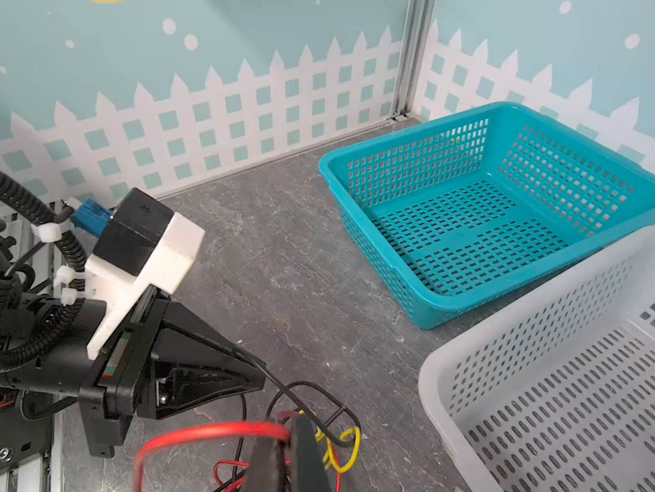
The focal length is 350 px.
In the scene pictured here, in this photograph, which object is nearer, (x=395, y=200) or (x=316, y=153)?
(x=395, y=200)

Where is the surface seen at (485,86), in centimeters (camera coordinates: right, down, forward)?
(27.5, -26.6, 65.7)

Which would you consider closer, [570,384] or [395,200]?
[570,384]

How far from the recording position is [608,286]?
1.316 feet

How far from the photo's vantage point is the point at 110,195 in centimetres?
60.4

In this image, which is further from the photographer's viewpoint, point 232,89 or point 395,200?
point 232,89

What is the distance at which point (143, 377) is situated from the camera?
0.646ft

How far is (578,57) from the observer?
52.4 centimetres

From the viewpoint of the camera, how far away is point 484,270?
0.491 metres

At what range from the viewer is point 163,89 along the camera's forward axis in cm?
54.7

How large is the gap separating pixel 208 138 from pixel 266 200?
0.604 feet

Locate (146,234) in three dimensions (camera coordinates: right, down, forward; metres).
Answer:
(-0.088, -0.005, 0.159)

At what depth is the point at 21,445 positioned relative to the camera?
312 mm

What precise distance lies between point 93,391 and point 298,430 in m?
0.158

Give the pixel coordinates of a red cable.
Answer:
[213, 427]

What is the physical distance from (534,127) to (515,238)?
0.532ft

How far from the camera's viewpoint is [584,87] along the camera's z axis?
1.739ft

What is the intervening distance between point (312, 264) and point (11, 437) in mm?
379
